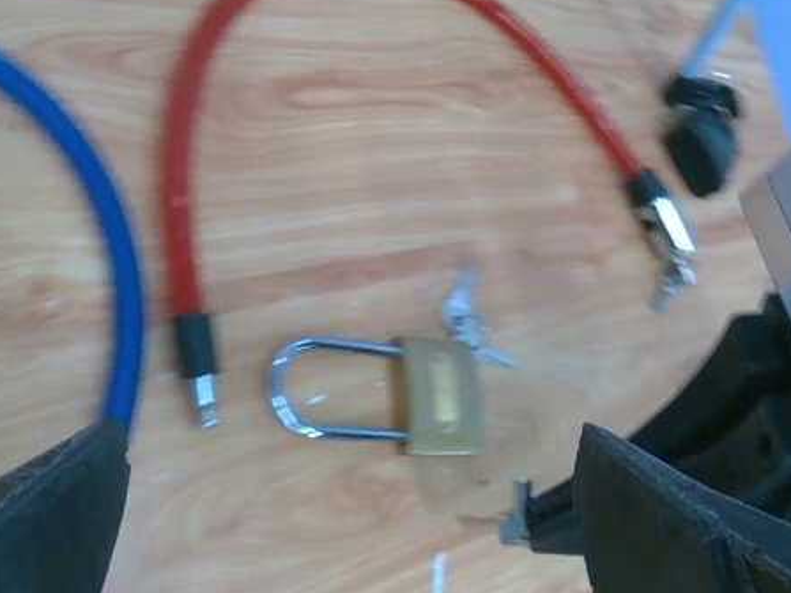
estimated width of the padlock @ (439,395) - 4.5 cm
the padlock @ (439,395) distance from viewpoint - 36.6 cm
